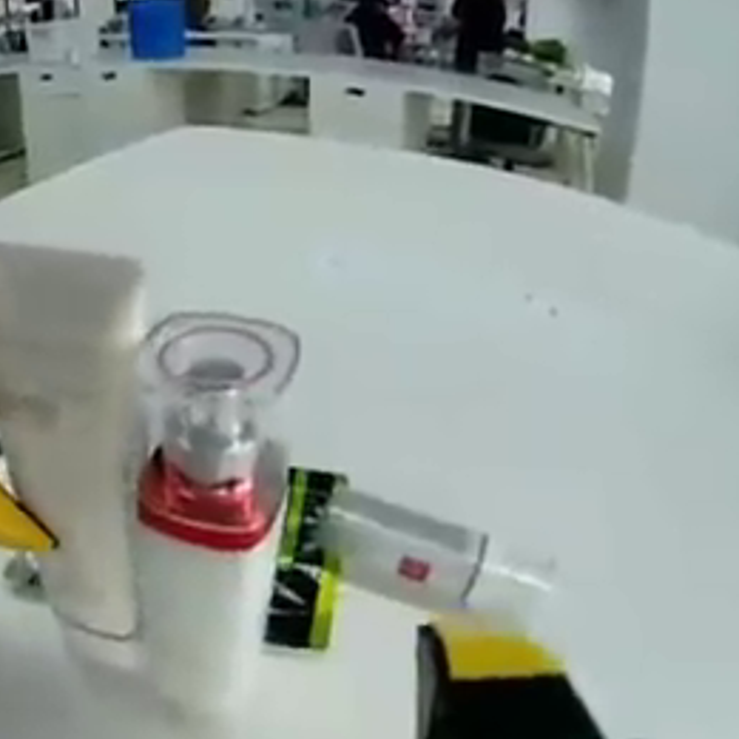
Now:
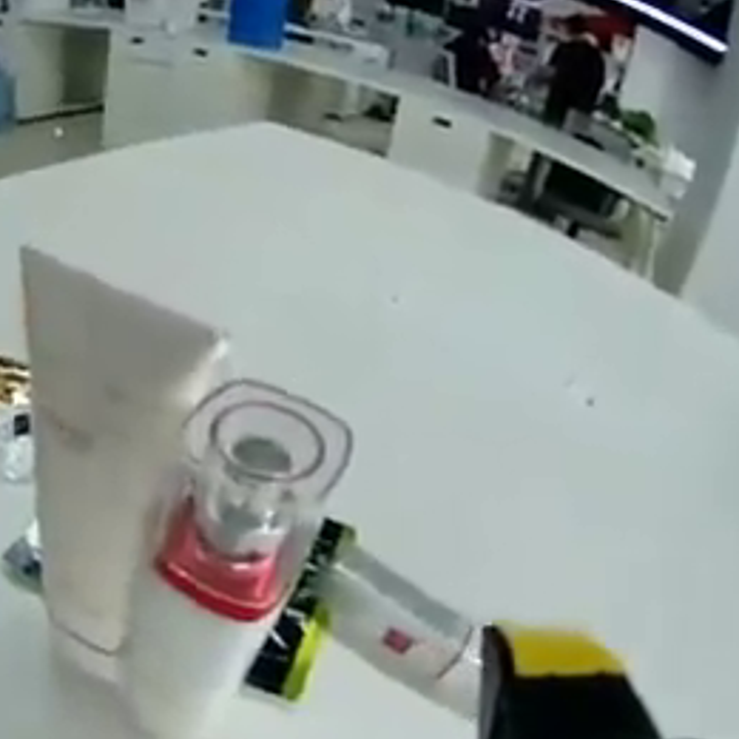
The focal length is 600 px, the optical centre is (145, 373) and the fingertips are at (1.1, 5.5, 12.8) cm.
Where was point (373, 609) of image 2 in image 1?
[383, 544]
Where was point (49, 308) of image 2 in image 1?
out of view
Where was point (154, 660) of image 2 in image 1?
[166, 625]
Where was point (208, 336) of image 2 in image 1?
[135, 269]
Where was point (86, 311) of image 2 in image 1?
[16, 275]
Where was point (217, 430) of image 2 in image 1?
[165, 357]
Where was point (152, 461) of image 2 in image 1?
[115, 415]
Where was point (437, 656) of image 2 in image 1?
[457, 577]
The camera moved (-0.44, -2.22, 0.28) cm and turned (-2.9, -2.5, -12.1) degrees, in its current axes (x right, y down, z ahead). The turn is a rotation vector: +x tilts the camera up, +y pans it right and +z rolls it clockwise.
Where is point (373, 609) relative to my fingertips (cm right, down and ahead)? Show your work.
In image 1: (383, 544)
Lens distortion: too large to triangulate
Depth by eye ≈ 25.7 cm
Right of the camera ≈ 11.0 cm
Down from the camera ≈ 11.4 cm
Offset = (right, down, depth) - fingertips = (11.0, 11.4, 25.7) - (1.1, 5.5, 12.8) = (9.9, 5.9, 12.9) cm
Would closing now pinch that exact spot? no
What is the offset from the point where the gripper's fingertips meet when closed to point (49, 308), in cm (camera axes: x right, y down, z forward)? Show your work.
In image 1: out of view, so can't triangulate
Depth by eye ≈ 15.4 cm
Right of the camera = (x - centre x) × depth / focal length = (49 - 145) × 15.4 / 600 = -2.5 cm
Down from the camera = (y - centre y) × depth / focal length = (308 - 373) × 15.4 / 600 = -1.7 cm
Offset = (right, down, depth) - fingertips = (-2.5, -1.7, 15.4) - (1.1, 5.5, 12.8) = (-3.6, -7.2, 2.6) cm
Would closing now pinch that exact spot? no
